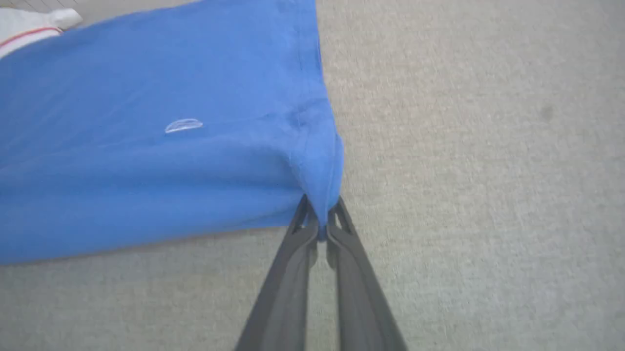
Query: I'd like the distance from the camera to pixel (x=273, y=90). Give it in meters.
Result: 0.164 meters
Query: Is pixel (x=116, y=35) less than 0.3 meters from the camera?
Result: yep
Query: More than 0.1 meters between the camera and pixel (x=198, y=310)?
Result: yep
